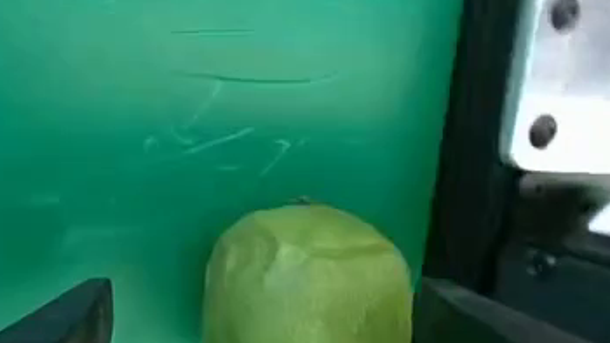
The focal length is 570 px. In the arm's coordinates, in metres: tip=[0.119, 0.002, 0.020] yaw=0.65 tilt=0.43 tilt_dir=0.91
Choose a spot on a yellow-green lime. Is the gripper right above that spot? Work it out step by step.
Yellow-green lime: at (305, 321)
Spot straight below the gripper: (264, 300)
Offset right in the picture ≈ 0.006 m
Offset up in the picture ≈ -0.003 m
Picture right, in the arm's axes = (cos(yaw), sin(yaw)) = (cos(0.65), sin(0.65)) = (0.796, 0.605)
Picture up, in the arm's axes = (-sin(yaw), cos(yaw)) = (-0.605, 0.796)
Move = offset right × picture right + offset up × picture up = 0.006 × (0.796, 0.605) + (-0.003) × (-0.605, 0.796) = (0.007, 0.001) m
Goal = tip + move = (0.119, 0.002) + (0.007, 0.001) = (0.126, 0.003) m
Distance to move = √(0.007² + 0.001²) = 0.007 m
Lined up (within 0.02 m)? 0.007 < 0.02, so yes
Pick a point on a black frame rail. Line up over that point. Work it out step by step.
Black frame rail: at (488, 164)
Spot straight below the gripper: (264, 300)
Offset right in the picture ≈ 0.088 m
Offset up in the picture ≈ 0.018 m
Picture right, in the arm's axes = (cos(yaw), sin(yaw)) = (cos(0.65), sin(0.65)) = (0.796, 0.605)
Picture up, in the arm's axes = (-sin(yaw), cos(yaw)) = (-0.605, 0.796)
Move = offset right × picture right + offset up × picture up = 0.088 × (0.796, 0.605) + 0.018 × (-0.605, 0.796) = (0.059, 0.068) m
Goal = tip + move = (0.119, 0.002) + (0.059, 0.068) = (0.178, 0.070) m
Distance to move = √(0.059² + 0.068²) = 0.090 m
Lined up before the move (within 0.02 m)? 0.090 ≥ 0.02, so no
